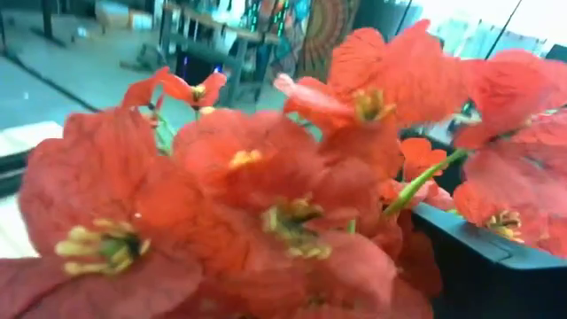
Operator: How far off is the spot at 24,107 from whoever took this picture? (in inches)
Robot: About 85.1in from the camera.
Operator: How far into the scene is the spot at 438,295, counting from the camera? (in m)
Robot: 0.075m.
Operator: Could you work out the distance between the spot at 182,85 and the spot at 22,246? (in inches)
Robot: ~14.7in
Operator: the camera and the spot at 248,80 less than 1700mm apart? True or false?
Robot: false
